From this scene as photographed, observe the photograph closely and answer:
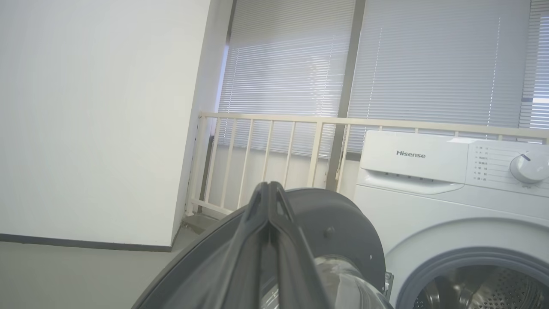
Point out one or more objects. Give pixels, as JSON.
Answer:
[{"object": "cream railing", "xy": [315, 150]}, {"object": "white wall", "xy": [95, 120]}]

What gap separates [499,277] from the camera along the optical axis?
33.3cm

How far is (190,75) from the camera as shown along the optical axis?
1214 mm

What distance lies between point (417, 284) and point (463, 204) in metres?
0.175

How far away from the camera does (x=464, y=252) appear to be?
36.0 cm

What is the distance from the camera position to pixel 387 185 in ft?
1.374

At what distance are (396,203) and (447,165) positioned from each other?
0.116 metres

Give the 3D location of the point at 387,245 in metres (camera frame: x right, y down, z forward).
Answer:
(0.223, 0.189, 0.408)

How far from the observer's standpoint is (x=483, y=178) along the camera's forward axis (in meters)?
0.350

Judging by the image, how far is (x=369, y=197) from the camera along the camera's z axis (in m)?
0.430

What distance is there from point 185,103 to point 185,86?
0.101m

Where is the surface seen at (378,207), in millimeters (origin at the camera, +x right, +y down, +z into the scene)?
(210, 117, 420)

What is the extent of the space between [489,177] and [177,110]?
130.5cm

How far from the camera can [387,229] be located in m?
0.409

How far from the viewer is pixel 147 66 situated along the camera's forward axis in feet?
3.756
